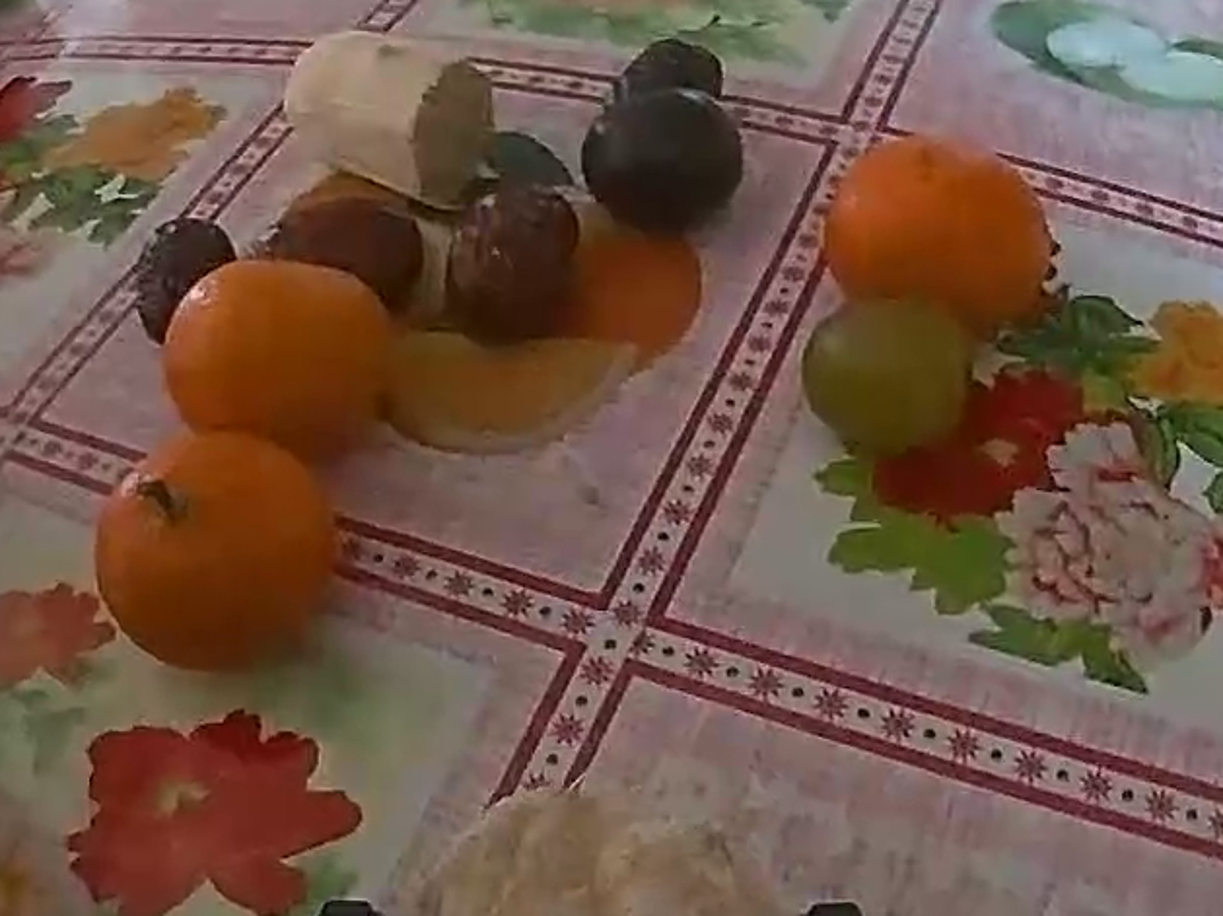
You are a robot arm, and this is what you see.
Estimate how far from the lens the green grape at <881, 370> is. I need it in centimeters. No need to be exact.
16

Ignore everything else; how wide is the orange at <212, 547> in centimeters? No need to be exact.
3

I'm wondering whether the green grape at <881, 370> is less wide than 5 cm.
Yes

